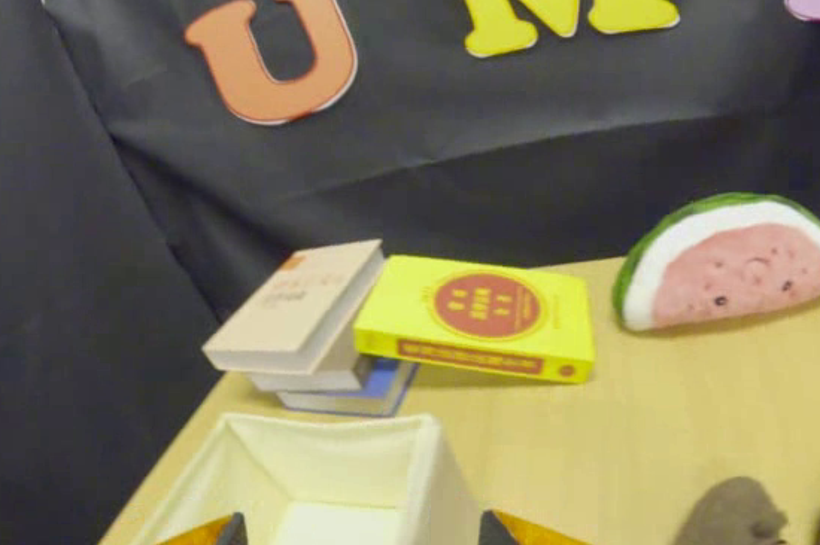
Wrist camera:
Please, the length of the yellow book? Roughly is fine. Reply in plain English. In the real world, the longest dimension of the yellow book is about 26 centimeters.
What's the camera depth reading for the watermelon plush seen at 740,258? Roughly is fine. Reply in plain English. In camera coordinates, the watermelon plush seen at 740,258 has a depth of 41 centimeters.
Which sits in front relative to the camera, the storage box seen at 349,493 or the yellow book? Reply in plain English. Comparing how far the storage box seen at 349,493 and the yellow book are from the camera, the nearer is the storage box.
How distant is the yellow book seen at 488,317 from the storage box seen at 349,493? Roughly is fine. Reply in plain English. The Euclidean distance from the storage box seen at 349,493 to the yellow book seen at 488,317 measures 26 centimeters.
